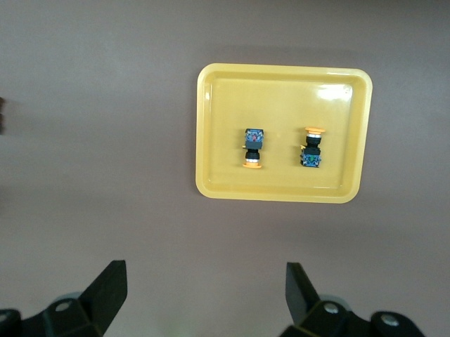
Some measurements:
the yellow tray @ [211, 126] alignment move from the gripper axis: Left: 1.7 centimetres, then up: 10.3 centimetres.
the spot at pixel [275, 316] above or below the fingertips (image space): Below.
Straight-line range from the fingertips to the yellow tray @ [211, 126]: 42.5 centimetres.
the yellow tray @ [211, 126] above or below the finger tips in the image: Above.
